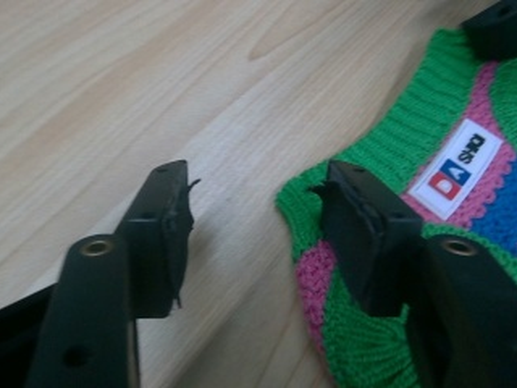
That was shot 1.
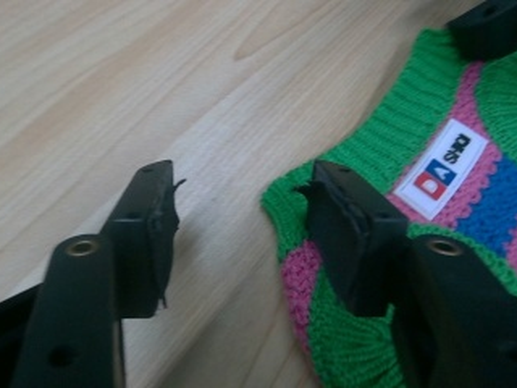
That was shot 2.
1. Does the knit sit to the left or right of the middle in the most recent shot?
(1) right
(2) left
1
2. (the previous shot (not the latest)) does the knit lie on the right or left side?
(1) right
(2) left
1
